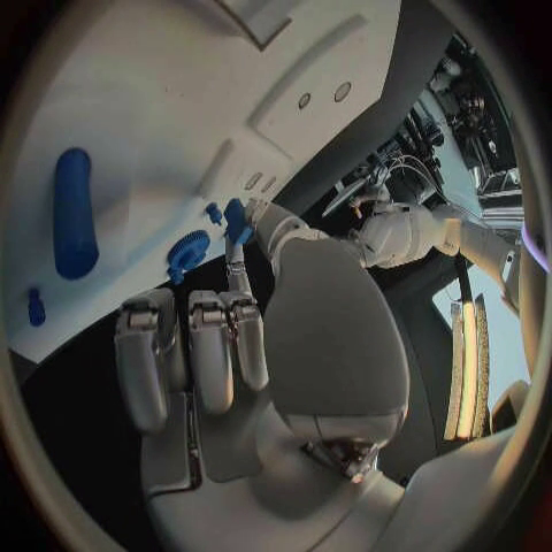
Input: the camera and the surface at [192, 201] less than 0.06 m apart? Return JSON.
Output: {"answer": false}
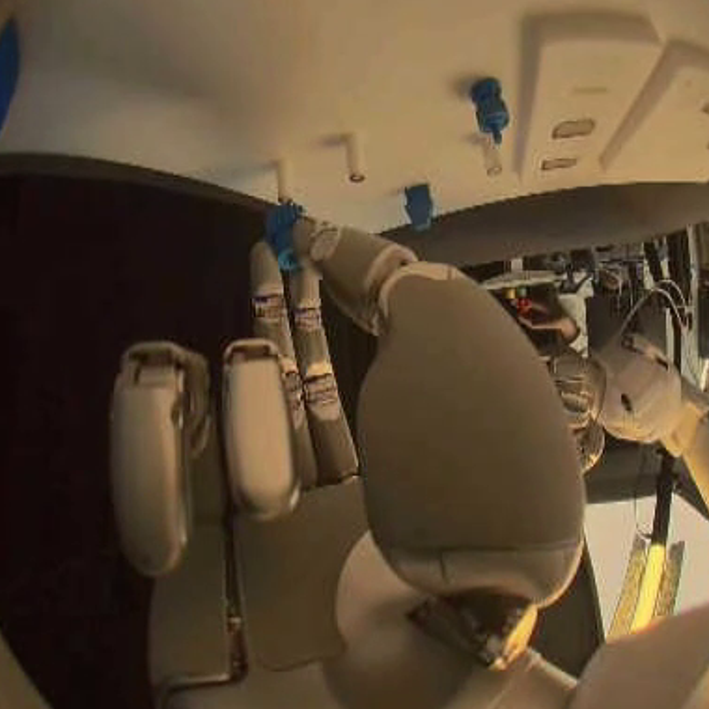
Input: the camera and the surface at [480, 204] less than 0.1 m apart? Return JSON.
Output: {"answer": false}
